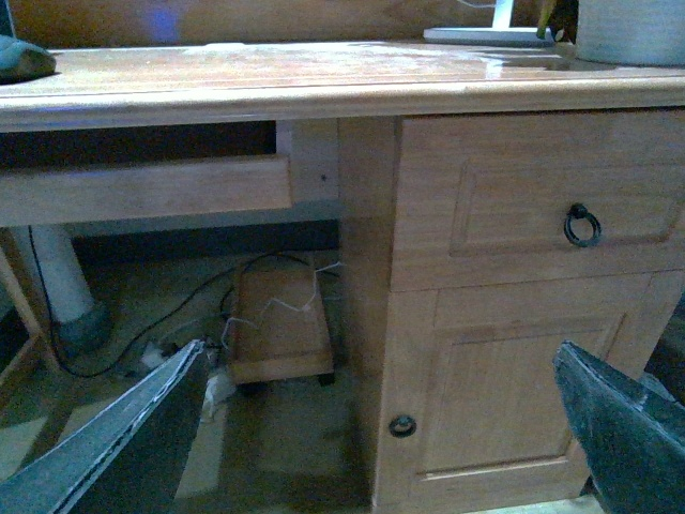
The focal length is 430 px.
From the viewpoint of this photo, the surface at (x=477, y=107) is 376 millimetres away.
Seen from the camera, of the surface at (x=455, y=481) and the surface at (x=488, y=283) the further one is the surface at (x=455, y=481).
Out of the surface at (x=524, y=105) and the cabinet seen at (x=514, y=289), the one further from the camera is the cabinet seen at (x=514, y=289).
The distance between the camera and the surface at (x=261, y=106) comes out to 352 millimetres.
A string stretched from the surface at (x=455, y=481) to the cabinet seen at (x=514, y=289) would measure 415 millimetres.
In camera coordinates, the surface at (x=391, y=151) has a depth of 425 millimetres.
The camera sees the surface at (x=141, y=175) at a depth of 367 millimetres.
